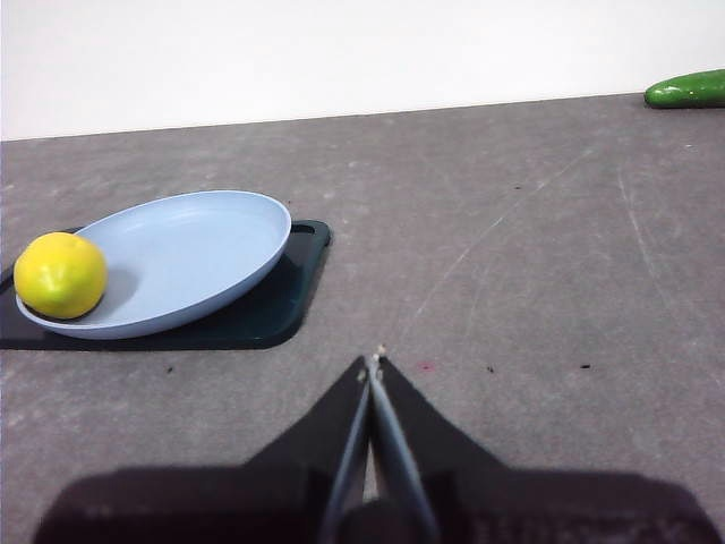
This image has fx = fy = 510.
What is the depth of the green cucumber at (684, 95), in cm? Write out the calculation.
Real size ≈ 4.1 cm
Opposite edges: (684, 75), (684, 108)
Apparent size = 108 - 75 = 33 px
Distance = focal length · real size / apparent size = 510 · 4.1 / 33 = 63.4 cm
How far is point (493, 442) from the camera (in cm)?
25.5
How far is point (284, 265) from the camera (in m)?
0.41
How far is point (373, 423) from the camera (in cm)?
11.5
